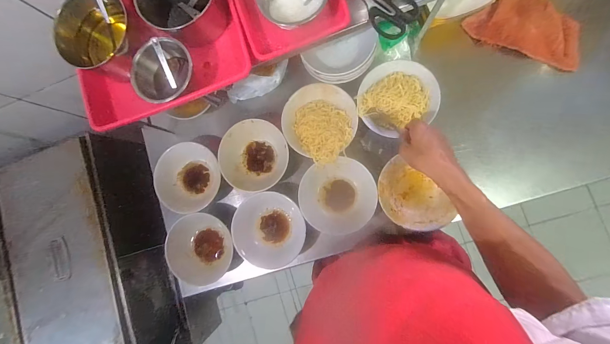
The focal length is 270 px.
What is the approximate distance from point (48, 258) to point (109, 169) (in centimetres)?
26.7

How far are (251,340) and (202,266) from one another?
41.83 inches

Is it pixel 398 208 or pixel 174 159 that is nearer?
pixel 398 208

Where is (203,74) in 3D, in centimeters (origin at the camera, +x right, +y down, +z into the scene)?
(-19.2, -18.4, 50.4)

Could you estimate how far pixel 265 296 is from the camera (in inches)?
57.47

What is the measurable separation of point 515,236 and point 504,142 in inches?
11.01

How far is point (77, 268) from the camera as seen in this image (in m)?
0.726

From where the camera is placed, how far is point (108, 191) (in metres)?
0.714

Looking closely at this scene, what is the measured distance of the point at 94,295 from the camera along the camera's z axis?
0.746m

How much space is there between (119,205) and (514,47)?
1.010 metres

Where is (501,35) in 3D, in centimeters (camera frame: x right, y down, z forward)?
(40.0, -27.8, 54.2)

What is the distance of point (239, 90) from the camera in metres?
0.609

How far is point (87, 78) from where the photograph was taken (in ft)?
1.560

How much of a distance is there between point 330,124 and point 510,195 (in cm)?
39.7

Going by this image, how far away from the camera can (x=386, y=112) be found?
1.791 ft

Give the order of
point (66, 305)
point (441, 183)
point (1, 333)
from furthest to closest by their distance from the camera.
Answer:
point (1, 333) → point (66, 305) → point (441, 183)

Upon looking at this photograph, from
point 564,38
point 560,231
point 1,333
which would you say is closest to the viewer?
point 564,38

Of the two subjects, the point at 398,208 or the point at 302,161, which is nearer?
the point at 398,208

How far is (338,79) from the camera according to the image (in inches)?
21.62

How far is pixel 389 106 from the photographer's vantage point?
0.543 meters

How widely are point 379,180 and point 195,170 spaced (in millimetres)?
422

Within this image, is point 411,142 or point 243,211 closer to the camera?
point 411,142

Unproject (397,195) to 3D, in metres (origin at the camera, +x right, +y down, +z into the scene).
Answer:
(0.196, 0.050, 0.565)
